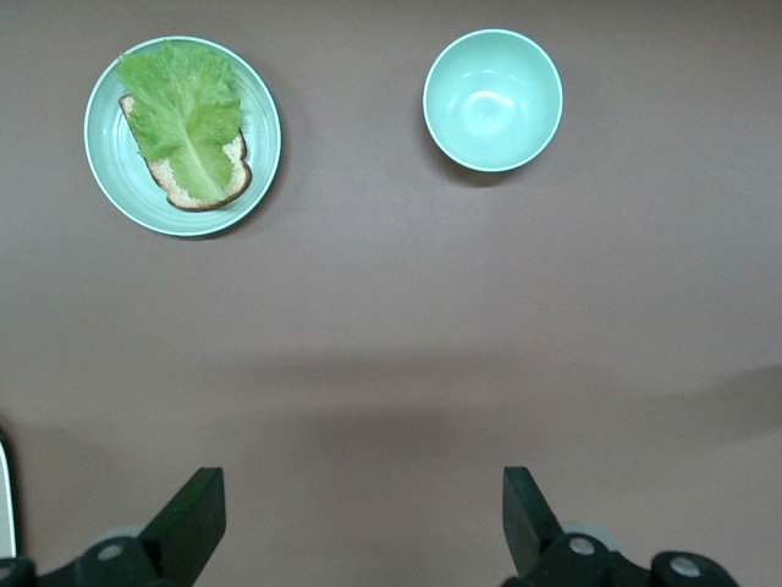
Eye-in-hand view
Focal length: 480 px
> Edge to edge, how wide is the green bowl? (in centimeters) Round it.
About 14 cm
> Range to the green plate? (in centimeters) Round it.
About 49 cm
